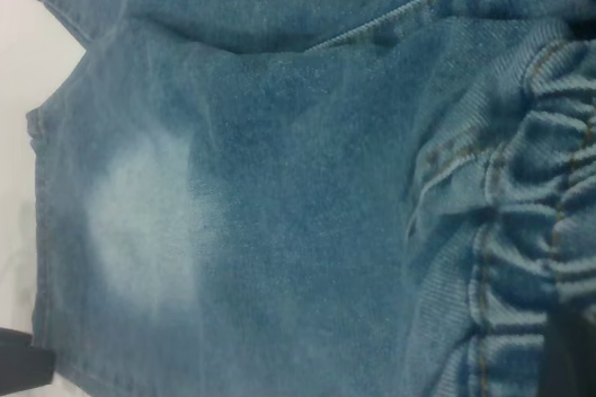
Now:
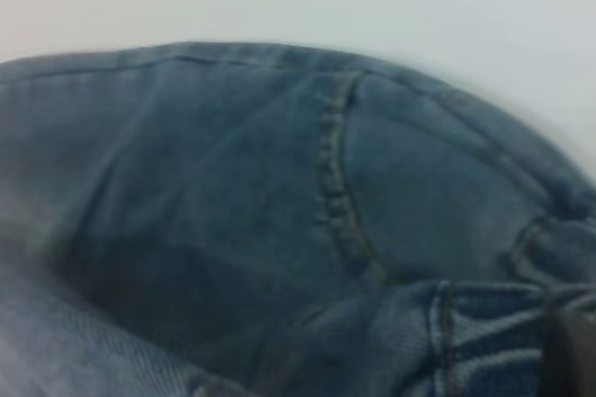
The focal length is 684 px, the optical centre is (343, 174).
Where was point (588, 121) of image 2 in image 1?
out of view
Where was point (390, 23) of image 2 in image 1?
out of view
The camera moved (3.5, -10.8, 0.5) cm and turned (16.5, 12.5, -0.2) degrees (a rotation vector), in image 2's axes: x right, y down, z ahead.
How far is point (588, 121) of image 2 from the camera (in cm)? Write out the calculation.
In image 1: out of view, so can't triangulate
Depth: about 18.6 cm
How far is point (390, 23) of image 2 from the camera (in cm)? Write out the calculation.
In image 1: out of view, so can't triangulate
Depth: about 23.3 cm
